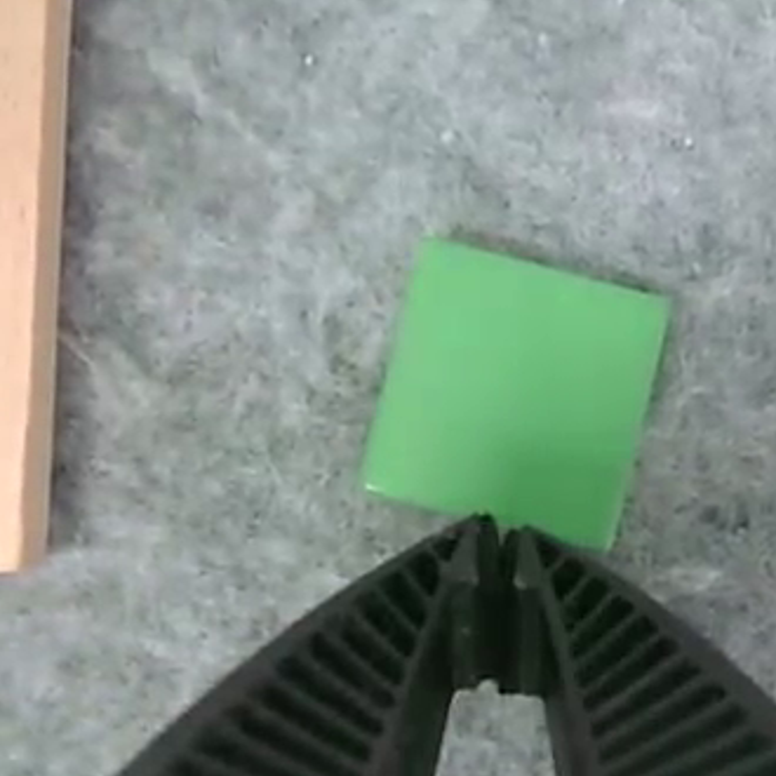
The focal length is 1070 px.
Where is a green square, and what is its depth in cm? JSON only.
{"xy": [520, 372], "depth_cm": 14.6}
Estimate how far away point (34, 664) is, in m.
0.138
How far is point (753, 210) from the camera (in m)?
0.156
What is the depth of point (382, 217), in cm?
14.8
